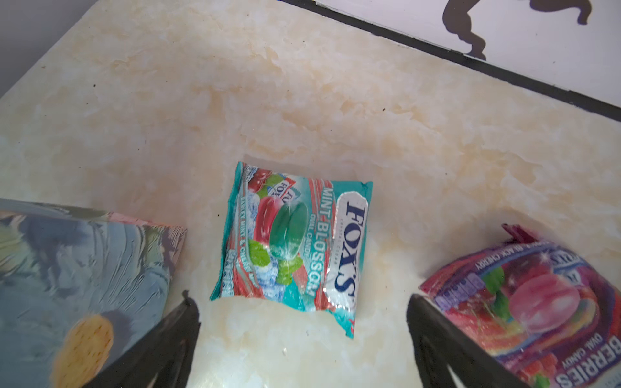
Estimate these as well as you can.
Q1. If the hand keeps moving straight where it points, how far until the fingertips are level with the purple pouch located at x=524, y=302? Answer in a sentence.
A1. Along the tool axis, the purple pouch located at x=524, y=302 sits beyond the tool tip by 4.9 centimetres.

Q2. Figure out whether the purple pouch located at x=524, y=302 lies left or right of the hand. Answer in a sentence.
A2. To line up with the purple pouch located at x=524, y=302, the gripper must shift right.

Q3. If we only count the gripper's forward direction, how far is the flat teal plastic pouch located at x=295, y=242 from the fingertips? Answer in a sentence.
A3. Projected onto the approach axis, the distance from the fingertips to the flat teal plastic pouch located at x=295, y=242 comes to 8.7 centimetres.

